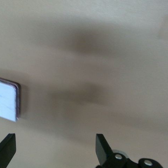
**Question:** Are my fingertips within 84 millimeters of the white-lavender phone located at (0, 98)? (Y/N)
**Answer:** N

